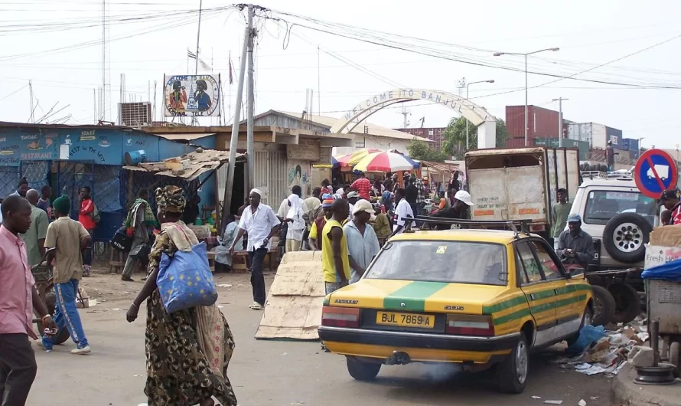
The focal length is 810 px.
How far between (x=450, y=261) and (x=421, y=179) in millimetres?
28579

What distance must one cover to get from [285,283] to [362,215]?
6.96 ft

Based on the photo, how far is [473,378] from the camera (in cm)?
798

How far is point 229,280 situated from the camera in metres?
16.7

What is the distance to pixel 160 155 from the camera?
63.4ft

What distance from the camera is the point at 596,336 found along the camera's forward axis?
30.5 ft

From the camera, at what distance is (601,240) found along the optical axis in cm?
1197

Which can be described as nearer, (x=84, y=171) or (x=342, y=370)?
(x=342, y=370)

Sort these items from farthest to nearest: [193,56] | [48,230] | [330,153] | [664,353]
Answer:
1. [193,56]
2. [330,153]
3. [48,230]
4. [664,353]

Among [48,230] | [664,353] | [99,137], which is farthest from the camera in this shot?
[99,137]

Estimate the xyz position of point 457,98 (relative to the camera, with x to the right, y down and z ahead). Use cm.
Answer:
(552, -494, 3812)

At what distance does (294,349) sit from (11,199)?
469 centimetres

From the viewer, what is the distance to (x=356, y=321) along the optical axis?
7.11m

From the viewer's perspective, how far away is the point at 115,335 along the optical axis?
34.4ft

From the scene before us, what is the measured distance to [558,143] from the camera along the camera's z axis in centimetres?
6444

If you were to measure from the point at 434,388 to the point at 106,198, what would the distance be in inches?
474

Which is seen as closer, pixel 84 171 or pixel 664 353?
pixel 664 353

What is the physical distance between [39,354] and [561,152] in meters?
13.0

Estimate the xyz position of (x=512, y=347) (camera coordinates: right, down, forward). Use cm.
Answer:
(147, 124, 691)

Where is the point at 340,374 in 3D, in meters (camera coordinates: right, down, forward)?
(0.00, 1.74, 8.22)

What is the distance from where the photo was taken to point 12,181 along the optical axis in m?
18.7

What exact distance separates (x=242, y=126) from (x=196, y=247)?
18.7m
